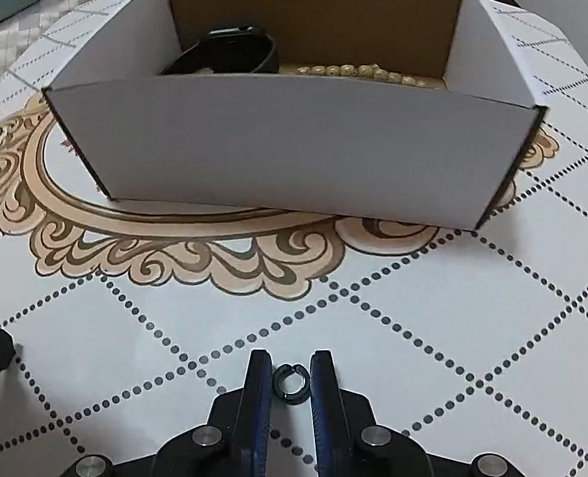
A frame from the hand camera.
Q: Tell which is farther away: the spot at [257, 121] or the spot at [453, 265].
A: The spot at [453, 265]
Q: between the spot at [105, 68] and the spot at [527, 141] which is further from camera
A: The spot at [105, 68]
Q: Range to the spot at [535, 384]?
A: 11.7cm
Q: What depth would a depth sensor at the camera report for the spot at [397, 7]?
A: 17.8cm
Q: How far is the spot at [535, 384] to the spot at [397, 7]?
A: 19.7cm
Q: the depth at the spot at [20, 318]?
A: 14.1cm
